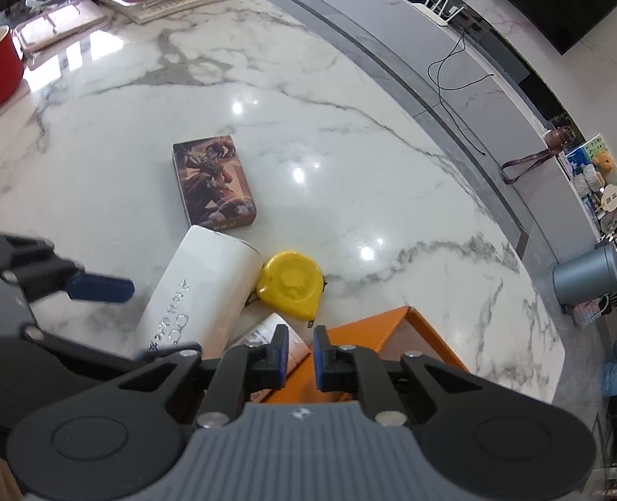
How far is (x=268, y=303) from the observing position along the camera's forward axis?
23.8 centimetres

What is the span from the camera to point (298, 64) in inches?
15.11

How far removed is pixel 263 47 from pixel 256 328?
1.287ft

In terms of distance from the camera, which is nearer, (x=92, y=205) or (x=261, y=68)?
(x=92, y=205)

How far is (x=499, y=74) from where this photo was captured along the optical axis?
45.80 inches

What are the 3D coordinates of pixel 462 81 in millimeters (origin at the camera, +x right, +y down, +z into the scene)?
(773, -853, 1206)

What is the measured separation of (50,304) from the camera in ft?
0.588

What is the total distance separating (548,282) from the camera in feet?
3.928

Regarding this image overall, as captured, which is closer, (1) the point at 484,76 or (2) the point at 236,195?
(2) the point at 236,195

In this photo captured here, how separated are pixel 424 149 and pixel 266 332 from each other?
1.154ft

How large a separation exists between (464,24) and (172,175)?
5.753ft

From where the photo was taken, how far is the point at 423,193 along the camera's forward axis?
0.374m

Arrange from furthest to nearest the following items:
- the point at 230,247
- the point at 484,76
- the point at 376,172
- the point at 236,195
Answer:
the point at 484,76
the point at 376,172
the point at 236,195
the point at 230,247

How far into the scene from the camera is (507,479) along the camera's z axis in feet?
0.106

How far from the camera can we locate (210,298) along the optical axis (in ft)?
0.644

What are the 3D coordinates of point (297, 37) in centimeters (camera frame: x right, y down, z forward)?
(-1.6, -35.6, 41.6)

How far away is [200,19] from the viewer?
0.360 metres

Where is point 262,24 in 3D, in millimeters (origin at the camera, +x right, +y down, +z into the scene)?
(-75, -380, 401)

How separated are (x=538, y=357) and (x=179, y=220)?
1.790 ft

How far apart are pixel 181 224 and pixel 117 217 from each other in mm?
60

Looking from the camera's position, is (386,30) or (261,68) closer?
(261,68)

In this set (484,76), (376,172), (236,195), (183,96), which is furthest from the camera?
(484,76)

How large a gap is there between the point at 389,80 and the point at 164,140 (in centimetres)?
128.8
